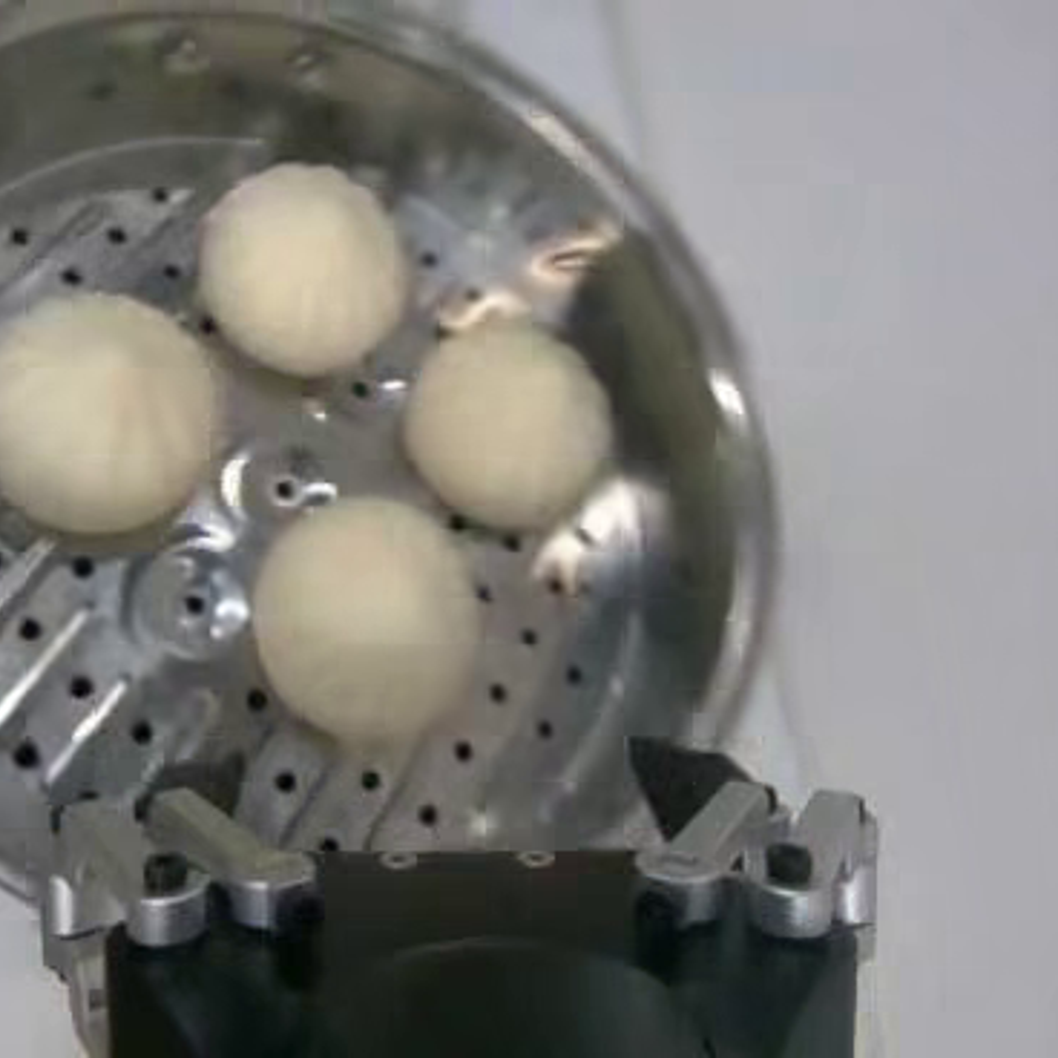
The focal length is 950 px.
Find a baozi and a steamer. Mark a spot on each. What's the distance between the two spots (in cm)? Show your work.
Baozi: at (369, 616), depth ~ 26.7 cm
Steamer: at (53, 648), depth ~ 28.4 cm
Difference across the image ~ 9.6 cm
Depth difference = 28.4 - 26.7 = 1.7 cm
Straight-line distance = sqrt(difference across the image**2 + depth difference**2) = sqrt(9.6**2 + 1.7**2) = 9.7 cm
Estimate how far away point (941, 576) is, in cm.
54.0
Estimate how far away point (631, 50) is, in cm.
68.9
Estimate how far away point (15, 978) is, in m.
0.383
